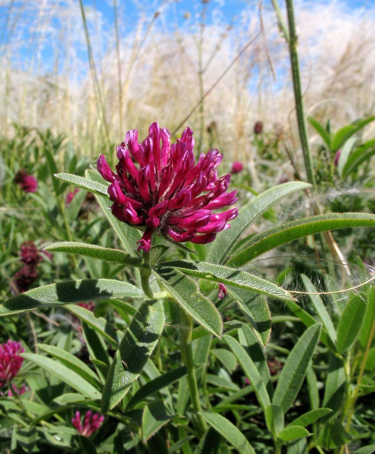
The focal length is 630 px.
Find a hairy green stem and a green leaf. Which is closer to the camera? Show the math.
Hairy green stem: pixel (190, 368), depth ≈ 18.9 cm
Green leaf: pixel (229, 278), depth ≈ 15.9 cm
Compare the depths: 15.9 < 18.9
Answer: green leaf
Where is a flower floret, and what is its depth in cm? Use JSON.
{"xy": [168, 188], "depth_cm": 17.4}
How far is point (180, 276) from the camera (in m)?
0.162
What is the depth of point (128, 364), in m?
0.157
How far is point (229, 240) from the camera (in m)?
0.195
